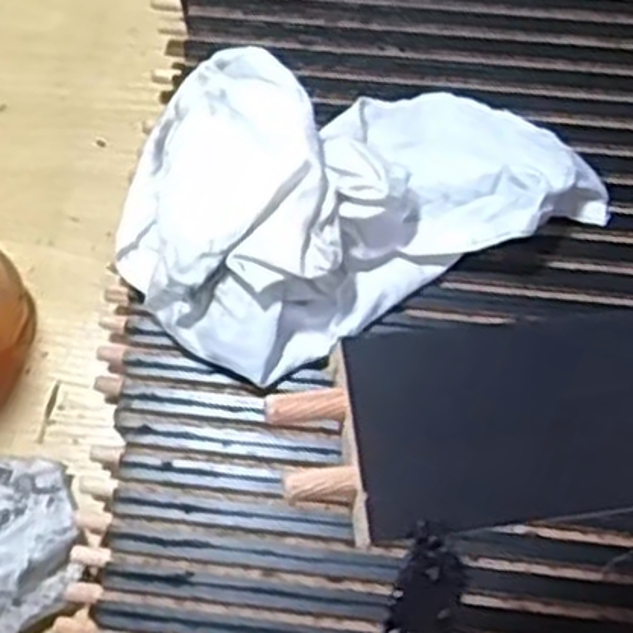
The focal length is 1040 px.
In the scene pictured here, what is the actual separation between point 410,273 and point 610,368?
7.62 inches

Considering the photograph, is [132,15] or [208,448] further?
[132,15]

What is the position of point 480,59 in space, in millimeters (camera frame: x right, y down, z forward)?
(84, -131, 527)

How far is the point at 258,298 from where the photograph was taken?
44.6 cm

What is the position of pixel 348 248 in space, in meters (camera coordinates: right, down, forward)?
(0.014, -0.031, 0.470)

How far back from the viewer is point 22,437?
20.49 inches

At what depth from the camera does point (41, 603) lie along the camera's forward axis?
0.474 meters

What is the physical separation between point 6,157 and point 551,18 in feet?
0.994

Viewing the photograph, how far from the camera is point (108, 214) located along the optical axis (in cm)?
56.0

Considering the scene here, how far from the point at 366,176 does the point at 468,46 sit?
4.48 inches

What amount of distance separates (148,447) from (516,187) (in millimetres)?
202

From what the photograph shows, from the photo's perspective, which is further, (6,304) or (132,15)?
(132,15)

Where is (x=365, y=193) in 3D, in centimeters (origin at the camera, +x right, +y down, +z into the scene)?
(2.2, -5.5, 46.3)

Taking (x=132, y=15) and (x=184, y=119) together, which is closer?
(x=184, y=119)

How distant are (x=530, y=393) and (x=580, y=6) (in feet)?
1.043

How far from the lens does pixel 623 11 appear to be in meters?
0.533

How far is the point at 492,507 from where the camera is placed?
0.902ft

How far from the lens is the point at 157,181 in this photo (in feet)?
1.600

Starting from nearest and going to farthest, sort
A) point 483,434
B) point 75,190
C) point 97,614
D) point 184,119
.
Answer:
point 483,434
point 97,614
point 184,119
point 75,190

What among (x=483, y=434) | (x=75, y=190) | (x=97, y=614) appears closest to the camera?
(x=483, y=434)

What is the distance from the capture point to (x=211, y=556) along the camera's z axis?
17.61 inches

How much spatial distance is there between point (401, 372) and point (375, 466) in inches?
1.05

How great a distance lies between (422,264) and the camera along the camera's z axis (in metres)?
0.477
